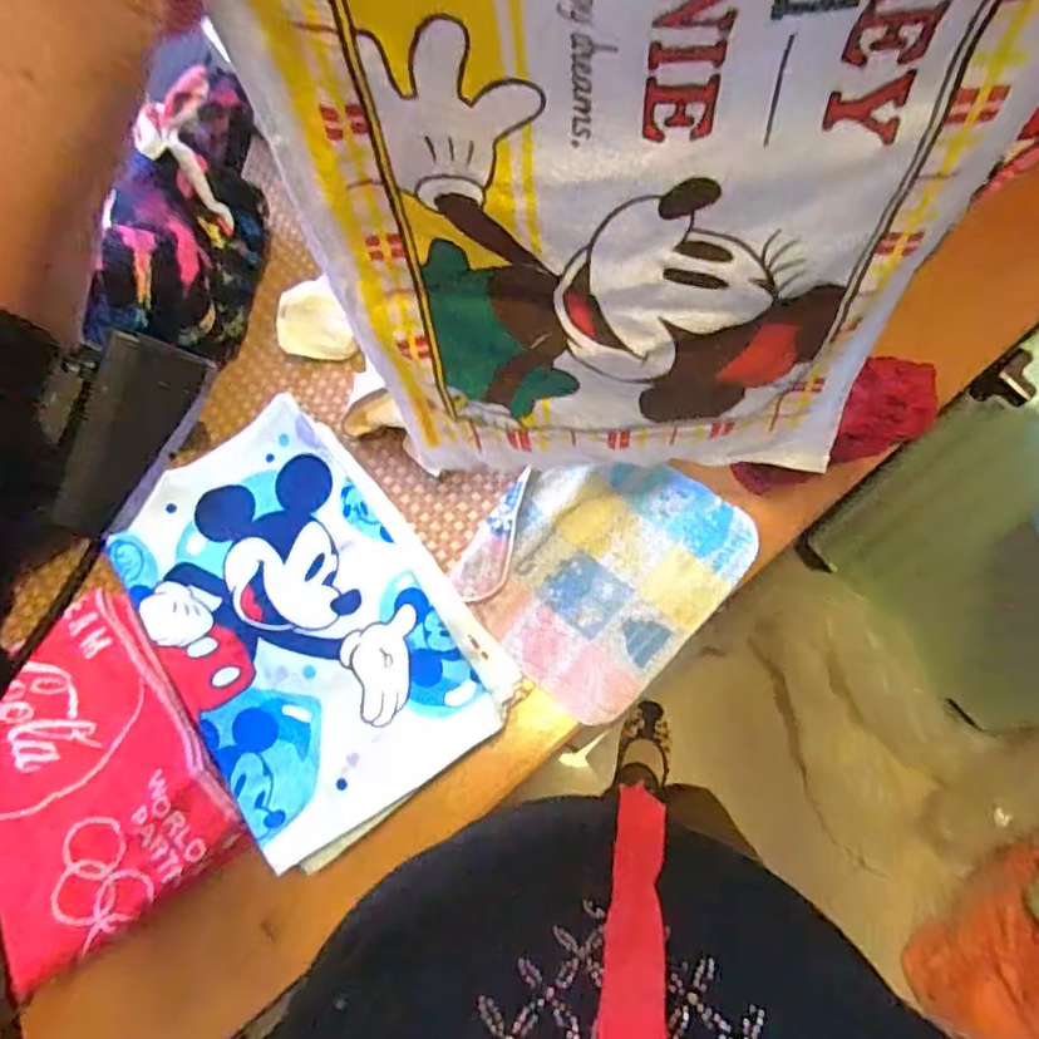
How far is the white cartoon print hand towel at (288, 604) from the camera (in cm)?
59.6
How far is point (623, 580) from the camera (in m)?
0.622
